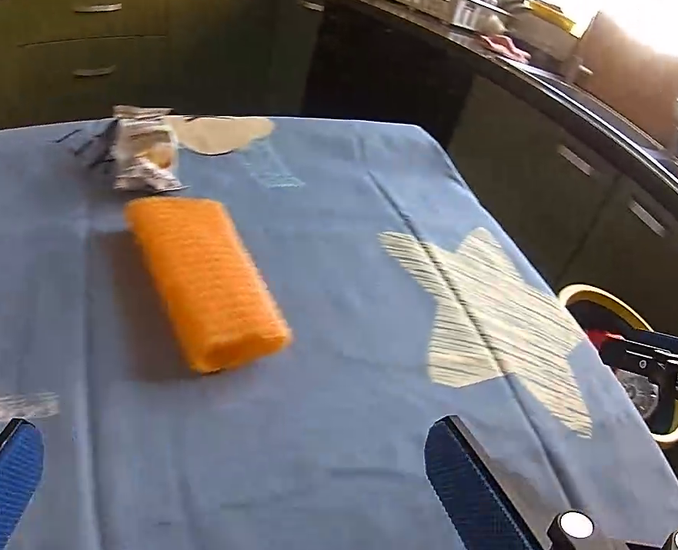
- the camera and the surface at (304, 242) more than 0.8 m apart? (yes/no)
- No
